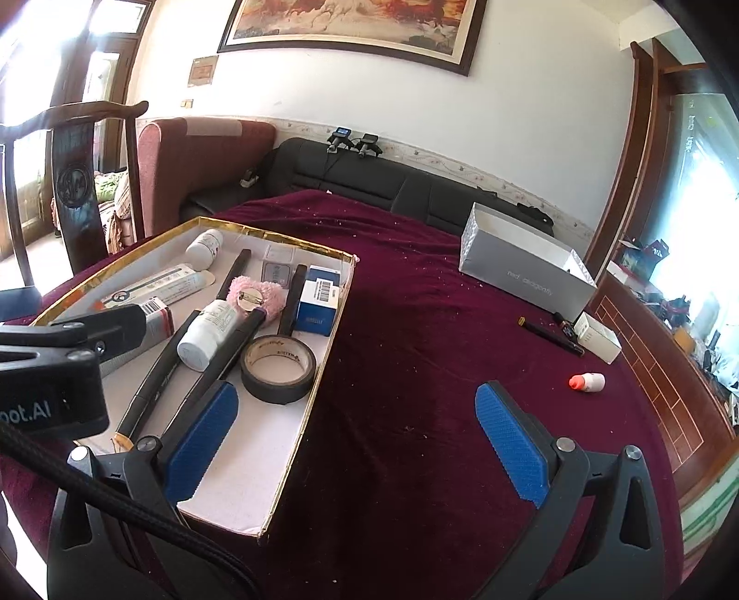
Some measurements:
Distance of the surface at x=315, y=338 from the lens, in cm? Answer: 26.2cm
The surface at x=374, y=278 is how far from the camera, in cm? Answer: 40.0cm
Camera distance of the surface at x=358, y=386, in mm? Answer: 228mm
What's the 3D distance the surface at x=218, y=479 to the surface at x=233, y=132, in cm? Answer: 161.4cm
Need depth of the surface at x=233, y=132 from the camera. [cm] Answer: 123.7cm
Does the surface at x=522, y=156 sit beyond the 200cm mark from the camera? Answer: nope
